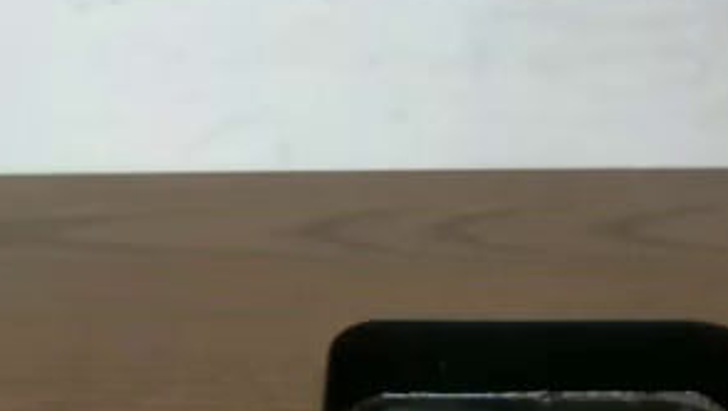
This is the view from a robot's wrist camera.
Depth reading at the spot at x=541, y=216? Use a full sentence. The photo places the spot at x=541, y=216 at a depth of 53.5 centimetres.
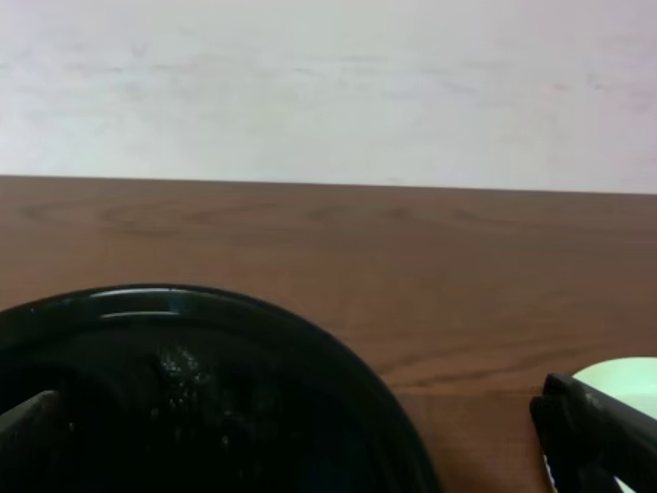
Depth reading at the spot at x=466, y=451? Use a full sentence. The photo places the spot at x=466, y=451 at a depth of 29.1 centimetres.
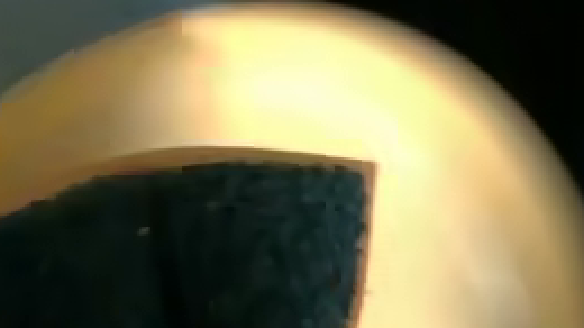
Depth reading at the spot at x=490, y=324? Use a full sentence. The photo places the spot at x=490, y=324 at a depth of 20.2 centimetres.
